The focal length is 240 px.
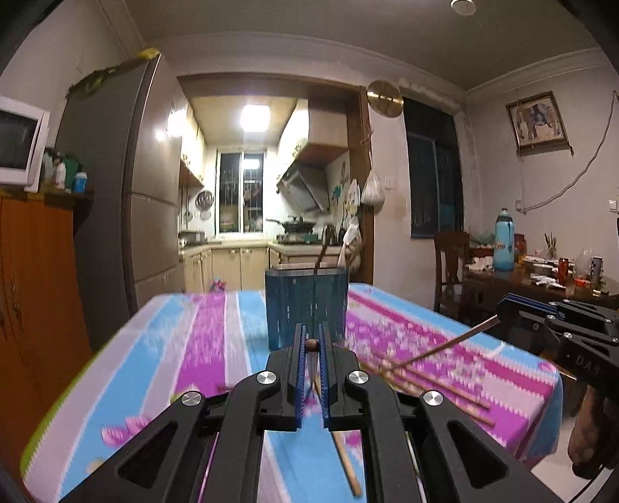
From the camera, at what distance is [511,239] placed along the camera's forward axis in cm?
102.4

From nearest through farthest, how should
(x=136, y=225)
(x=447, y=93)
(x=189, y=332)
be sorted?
(x=189, y=332) → (x=136, y=225) → (x=447, y=93)

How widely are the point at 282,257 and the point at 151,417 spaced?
1.887 meters

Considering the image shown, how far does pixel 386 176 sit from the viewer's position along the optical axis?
1.728 meters

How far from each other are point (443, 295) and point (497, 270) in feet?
2.927

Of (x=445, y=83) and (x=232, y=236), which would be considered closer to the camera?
(x=445, y=83)

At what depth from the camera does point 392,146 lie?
68.27 inches

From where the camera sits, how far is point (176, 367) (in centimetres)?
31.3

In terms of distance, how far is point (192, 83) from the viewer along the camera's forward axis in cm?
133.4

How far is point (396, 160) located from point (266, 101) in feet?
4.975

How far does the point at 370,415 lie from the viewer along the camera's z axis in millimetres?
58

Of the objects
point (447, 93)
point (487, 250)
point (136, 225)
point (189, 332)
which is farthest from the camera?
point (447, 93)

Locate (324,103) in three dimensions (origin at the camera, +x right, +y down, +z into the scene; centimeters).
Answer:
(13.2, -129.4, 184.5)

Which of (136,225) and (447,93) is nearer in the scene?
(136,225)

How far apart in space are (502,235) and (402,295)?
97.3 centimetres

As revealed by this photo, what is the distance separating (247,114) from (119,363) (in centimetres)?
285.3

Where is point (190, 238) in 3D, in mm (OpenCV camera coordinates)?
(-1510, -186, 2851)

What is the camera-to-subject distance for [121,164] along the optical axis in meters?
0.712

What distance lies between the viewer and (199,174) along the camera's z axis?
2.888 meters

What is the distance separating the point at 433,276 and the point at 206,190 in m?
3.198

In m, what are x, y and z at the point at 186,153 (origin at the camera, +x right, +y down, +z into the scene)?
(-1.244, -1.016, 2.121)

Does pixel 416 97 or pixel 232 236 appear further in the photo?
pixel 232 236

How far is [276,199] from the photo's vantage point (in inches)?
145.85
